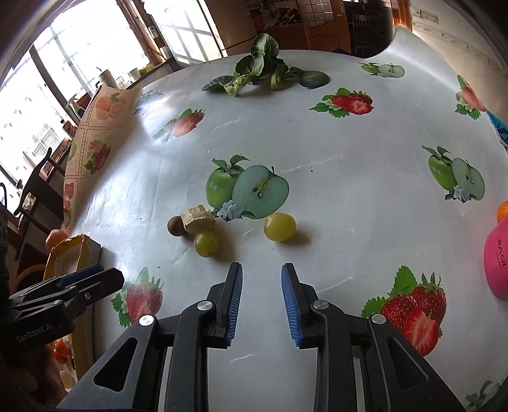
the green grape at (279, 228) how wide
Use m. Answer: approx. 0.026 meters
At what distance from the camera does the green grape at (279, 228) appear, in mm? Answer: approx. 157 millimeters
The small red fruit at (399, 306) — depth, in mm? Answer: approx. 104 millimeters
